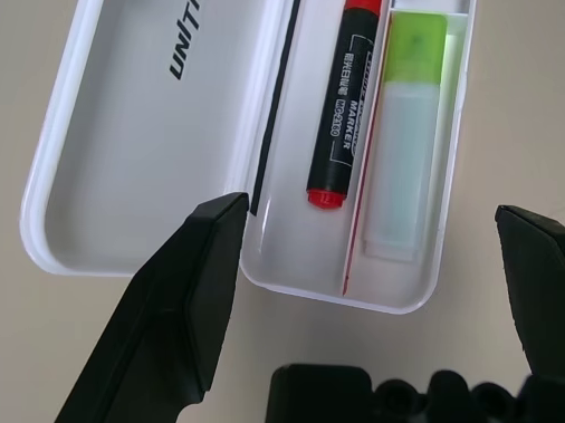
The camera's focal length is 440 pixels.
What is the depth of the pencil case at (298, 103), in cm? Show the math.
True size ≈ 15.5 cm
Edge pixels: (57, 75), (459, 123)
Size in pixels = sqrt((459 - 57)^2 + (123 - 75)^2) = 405 px
Distance = focal length * true size / size in pixels = 440 * 15.5 / 405 = 16.8 cm
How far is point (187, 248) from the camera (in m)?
0.091
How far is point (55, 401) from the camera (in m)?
0.204
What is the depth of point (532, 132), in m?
0.198
